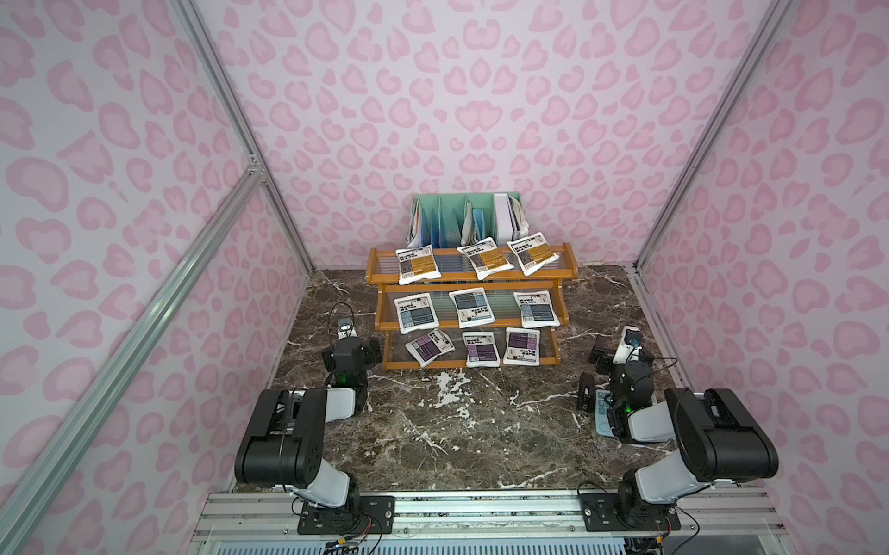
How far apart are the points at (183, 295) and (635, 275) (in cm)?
129.5
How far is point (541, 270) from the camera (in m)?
0.797
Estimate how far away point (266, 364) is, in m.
1.030
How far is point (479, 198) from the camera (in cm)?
106.0
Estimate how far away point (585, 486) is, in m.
0.792
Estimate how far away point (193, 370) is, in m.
0.754
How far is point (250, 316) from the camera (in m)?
0.955
